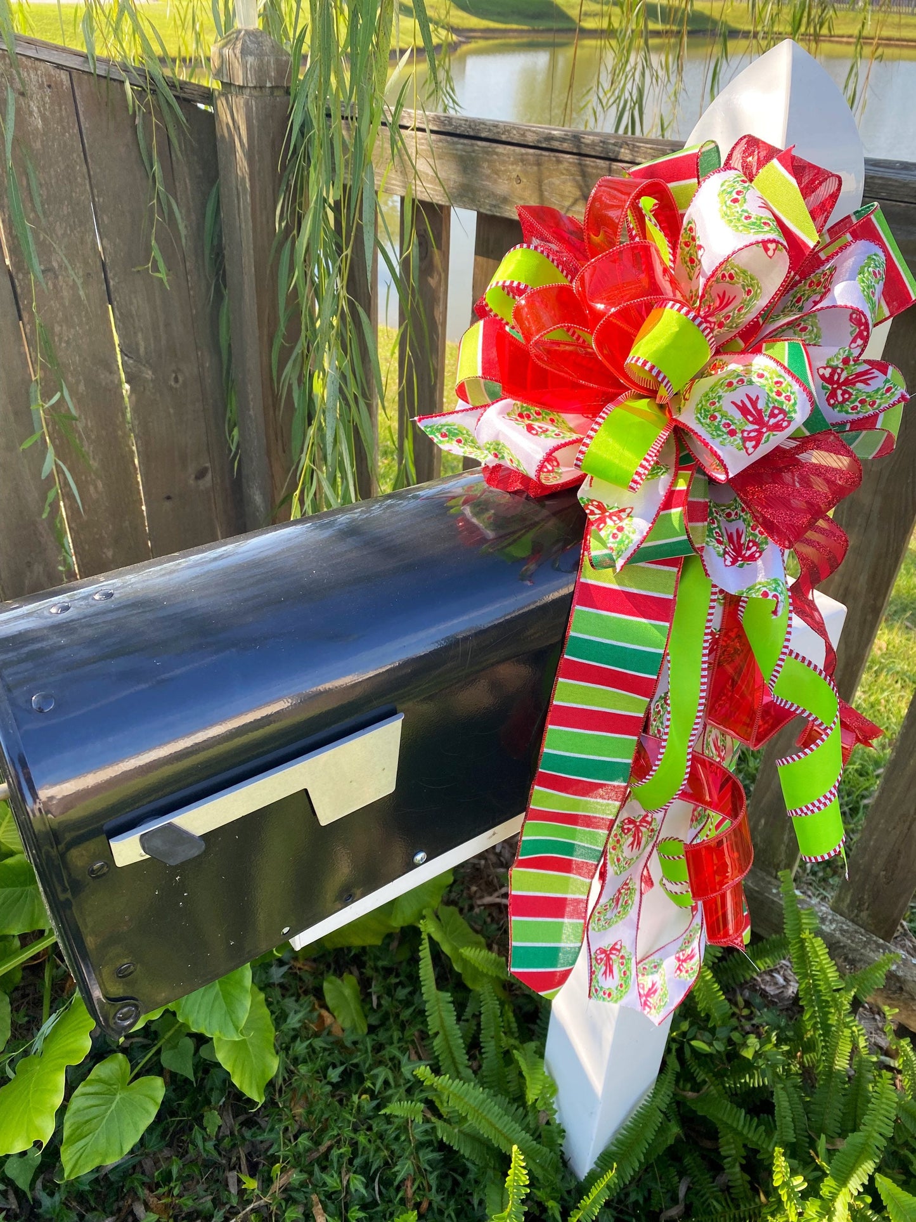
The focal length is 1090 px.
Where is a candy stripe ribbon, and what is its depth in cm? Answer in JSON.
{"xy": [587, 756], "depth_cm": 73.0}
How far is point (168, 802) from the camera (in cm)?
61.0
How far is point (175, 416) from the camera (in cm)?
147.5
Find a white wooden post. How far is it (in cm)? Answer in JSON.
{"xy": [623, 1035], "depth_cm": 96.6}
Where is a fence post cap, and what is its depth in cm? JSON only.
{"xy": [250, 60], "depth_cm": 119.7}
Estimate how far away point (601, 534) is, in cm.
67.5
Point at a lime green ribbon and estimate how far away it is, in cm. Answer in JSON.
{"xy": [822, 711], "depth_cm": 75.0}
